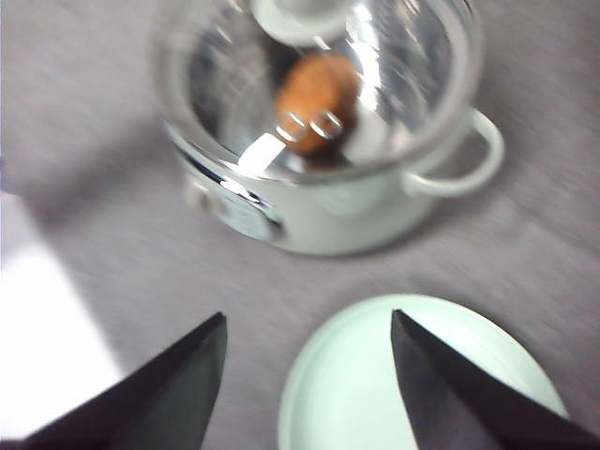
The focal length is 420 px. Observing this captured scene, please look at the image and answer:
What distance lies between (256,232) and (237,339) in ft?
0.331

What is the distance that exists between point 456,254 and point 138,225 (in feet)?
1.005

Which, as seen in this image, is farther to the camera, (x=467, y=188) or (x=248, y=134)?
(x=248, y=134)

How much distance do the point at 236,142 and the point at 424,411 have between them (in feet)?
1.102

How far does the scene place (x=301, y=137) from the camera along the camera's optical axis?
1.154 feet

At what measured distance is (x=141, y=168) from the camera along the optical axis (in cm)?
45.5

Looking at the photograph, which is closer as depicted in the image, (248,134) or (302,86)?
(302,86)

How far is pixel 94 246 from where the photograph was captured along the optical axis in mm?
420

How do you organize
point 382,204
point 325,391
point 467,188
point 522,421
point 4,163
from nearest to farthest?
point 522,421 → point 467,188 → point 382,204 → point 325,391 → point 4,163

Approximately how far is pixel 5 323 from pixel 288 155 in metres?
0.306

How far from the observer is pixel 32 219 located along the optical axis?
441 millimetres

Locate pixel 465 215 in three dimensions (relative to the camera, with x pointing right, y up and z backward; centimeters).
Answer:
(14.6, 0.8, -39.4)

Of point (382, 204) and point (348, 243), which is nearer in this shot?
point (382, 204)

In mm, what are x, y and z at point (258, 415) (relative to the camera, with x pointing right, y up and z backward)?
(-40, -153, -340)

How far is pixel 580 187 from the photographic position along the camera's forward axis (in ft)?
1.296

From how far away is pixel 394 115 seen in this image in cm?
40.0

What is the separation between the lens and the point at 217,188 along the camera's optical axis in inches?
12.20

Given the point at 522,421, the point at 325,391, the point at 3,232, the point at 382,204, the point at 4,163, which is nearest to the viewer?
the point at 522,421

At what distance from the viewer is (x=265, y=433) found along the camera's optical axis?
334mm

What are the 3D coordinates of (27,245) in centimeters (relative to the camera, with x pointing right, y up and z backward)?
(-28.2, -2.1, -42.8)

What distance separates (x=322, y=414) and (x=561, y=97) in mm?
391

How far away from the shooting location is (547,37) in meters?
0.477

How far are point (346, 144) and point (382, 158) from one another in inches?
5.11
